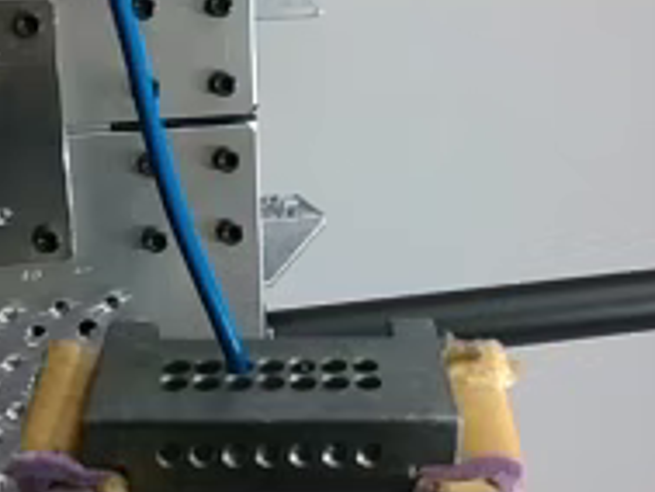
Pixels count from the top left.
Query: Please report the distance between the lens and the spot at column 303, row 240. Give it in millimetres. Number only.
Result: 444
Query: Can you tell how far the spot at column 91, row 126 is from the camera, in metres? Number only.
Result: 0.396
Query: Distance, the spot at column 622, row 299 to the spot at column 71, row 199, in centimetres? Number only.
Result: 26.9
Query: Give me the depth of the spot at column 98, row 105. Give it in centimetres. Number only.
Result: 39.3
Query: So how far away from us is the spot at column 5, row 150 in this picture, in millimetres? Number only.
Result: 381
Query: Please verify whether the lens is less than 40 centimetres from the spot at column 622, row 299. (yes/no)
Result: No
